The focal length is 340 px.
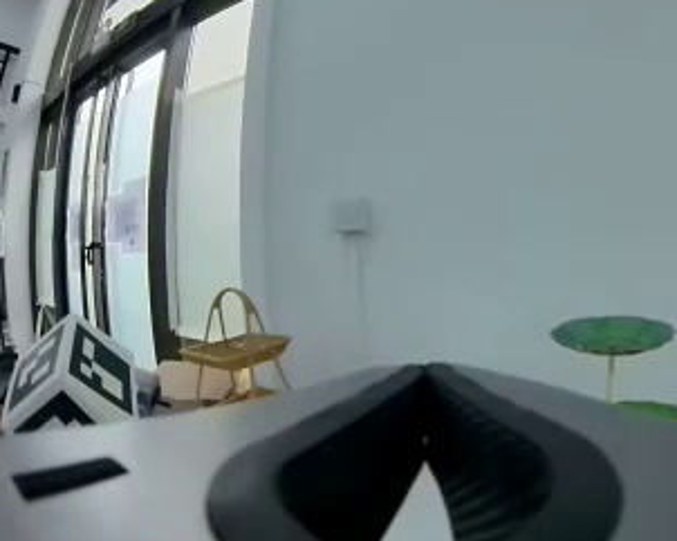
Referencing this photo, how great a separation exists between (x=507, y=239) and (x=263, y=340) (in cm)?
59.0

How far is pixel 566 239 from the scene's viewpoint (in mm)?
600

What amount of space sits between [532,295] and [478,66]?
546 mm

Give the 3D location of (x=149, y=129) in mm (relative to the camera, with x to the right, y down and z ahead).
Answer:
(-1141, -756, 1835)

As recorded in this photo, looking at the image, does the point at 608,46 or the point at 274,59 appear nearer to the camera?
the point at 608,46

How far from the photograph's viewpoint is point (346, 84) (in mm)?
822

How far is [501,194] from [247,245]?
707 mm

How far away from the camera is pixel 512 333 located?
2.239 ft

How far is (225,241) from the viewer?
155.0cm

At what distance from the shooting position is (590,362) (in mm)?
600

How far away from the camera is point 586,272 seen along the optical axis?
1.922 ft

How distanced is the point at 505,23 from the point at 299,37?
0.615m

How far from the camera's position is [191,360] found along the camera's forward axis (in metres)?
0.746

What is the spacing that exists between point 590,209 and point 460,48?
0.494 metres

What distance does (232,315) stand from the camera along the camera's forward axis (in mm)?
1423

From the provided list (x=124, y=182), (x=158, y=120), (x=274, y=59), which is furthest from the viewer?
(x=124, y=182)

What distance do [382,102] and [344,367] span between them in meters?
0.691

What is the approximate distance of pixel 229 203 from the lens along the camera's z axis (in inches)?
59.69

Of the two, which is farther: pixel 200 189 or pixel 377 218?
pixel 200 189

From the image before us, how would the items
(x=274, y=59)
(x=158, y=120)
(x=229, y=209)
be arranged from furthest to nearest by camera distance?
(x=158, y=120)
(x=229, y=209)
(x=274, y=59)

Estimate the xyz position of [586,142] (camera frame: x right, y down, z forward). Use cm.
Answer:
(51.3, -25.5, 54.7)

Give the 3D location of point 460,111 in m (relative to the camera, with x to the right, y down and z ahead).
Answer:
(0.270, -0.362, 0.678)
